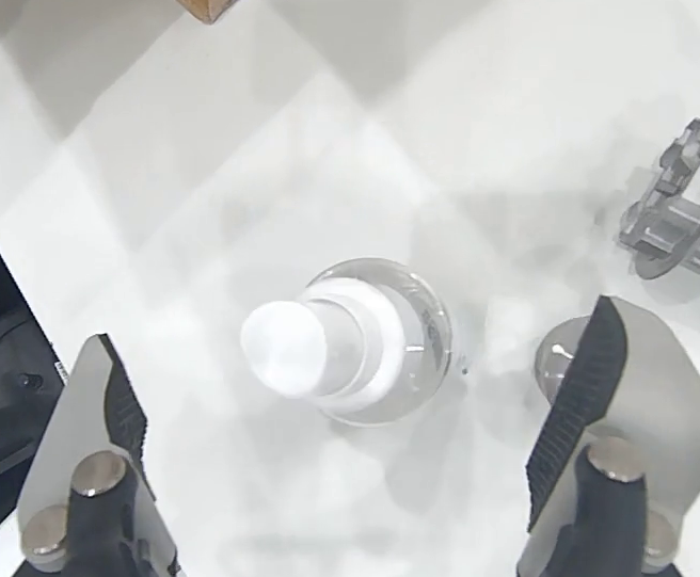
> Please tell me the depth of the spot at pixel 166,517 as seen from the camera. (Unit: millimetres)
About 247 millimetres from the camera.
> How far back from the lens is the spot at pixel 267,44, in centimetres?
Estimated at 23.6 centimetres.
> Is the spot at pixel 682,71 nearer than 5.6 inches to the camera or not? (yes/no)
No.
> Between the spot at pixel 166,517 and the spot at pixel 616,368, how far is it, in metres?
It's about 0.229 metres.
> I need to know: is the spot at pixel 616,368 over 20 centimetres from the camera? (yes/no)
No.
